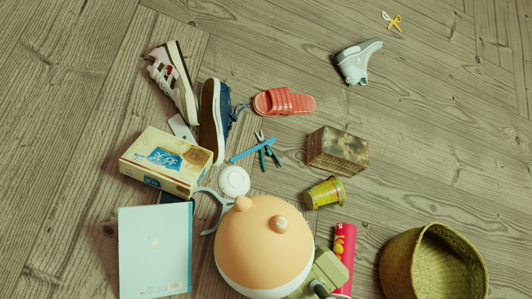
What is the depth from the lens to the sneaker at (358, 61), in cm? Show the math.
Edge pixels: (334, 61), (383, 42)
Physical size across the view ≈ 20.8 cm
Size in pixels = √((383 − 334)² + (61 − 42)²) = 53 px
Focal length ≈ 380 px
Distance from the camera = focal length × physical size ÷ size in pixels = 380 × 20.8 ÷ 53 = 149.1 cm
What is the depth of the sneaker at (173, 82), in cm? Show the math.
Edge pixels: (164, 43), (192, 126)
Physical size across the view ≈ 26.6 cm
Size in pixels = √((192 − 164)² + (126 − 43)²) = 88 px
Distance from the camera = focal length × physical size ÷ size in pixels = 380 × 26.6 ÷ 88 = 114.9 cm
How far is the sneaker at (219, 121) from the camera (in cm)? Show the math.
Edge pixels: (219, 80), (214, 166)
Physical size across the view ≈ 26.8 cm
Size in pixels = √((219 − 214)² + (166 − 80)²) = 86 px
Distance from the camera = focal length × physical size ÷ size in pixels = 380 × 26.8 ÷ 86 = 118.4 cm
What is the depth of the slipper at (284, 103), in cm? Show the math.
Edge pixels: (252, 103), (315, 99)
Physical size across the view ≈ 21.6 cm
Size in pixels = √((315 − 252)² + (103 − 99)²) = 63 px
Distance from the camera = focal length × physical size ÷ size in pixels = 380 × 21.6 ÷ 63 = 130.3 cm
